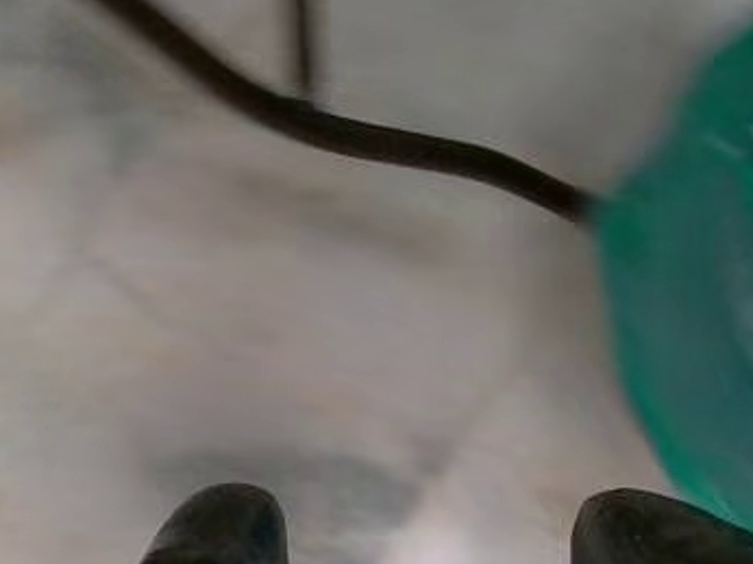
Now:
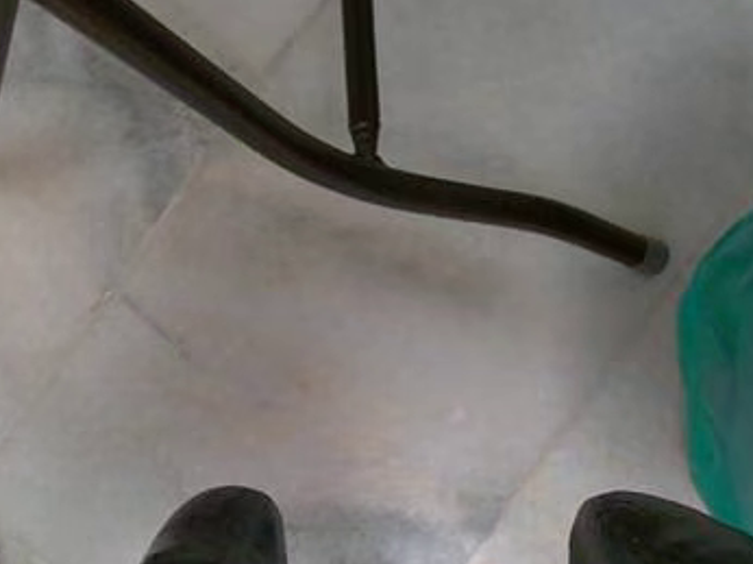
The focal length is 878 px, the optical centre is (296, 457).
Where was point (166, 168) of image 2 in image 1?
[130, 137]
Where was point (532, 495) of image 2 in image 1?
[481, 437]
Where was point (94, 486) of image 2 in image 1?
[62, 437]
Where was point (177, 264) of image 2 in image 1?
[140, 226]
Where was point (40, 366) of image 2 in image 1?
[10, 325]
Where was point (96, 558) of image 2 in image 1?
[64, 506]
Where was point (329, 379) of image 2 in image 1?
[286, 332]
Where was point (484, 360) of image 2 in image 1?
[432, 310]
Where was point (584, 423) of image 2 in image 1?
[529, 368]
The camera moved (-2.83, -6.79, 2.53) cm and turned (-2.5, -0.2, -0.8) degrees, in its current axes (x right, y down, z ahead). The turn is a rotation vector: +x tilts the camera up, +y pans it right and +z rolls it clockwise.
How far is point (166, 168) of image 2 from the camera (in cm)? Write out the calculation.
In image 1: (130, 137)
Lens distortion: small
Without the rotation = (130, 137) rotated by (2.5, 0.2, 0.8) degrees = (135, 91)
Disparity in y = 91 - 168 = -77 px
Pixels from centre = 91 - 457 = -366 px
Depth = (focal length × move down - pixels from centre × move ahead) / disparity = (878 × (-6.79) - (-366) × 2.53) / (-77) = (-5961.62 - (-925.98)) / (-77) = -5035.64 / (-77) = 65.4 cm
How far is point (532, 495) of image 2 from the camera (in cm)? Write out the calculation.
In image 1: (481, 437)
Lens distortion: small
Without the rotation = (481, 437) rotated by (2.5, 0.2, 0.8) degrees = (485, 401)
Disparity in y = 401 - 495 = -94 px
Pixels from centre = 401 - 457 = -56 px
Depth = (focal length × move down - pixels from centre × move ahead) / disparity = (878 × (-6.79) - (-56) × 2.53) / (-94) = (-5961.62 - (-141.68)) / (-94) = -5819.94 / (-94) = 61.9 cm
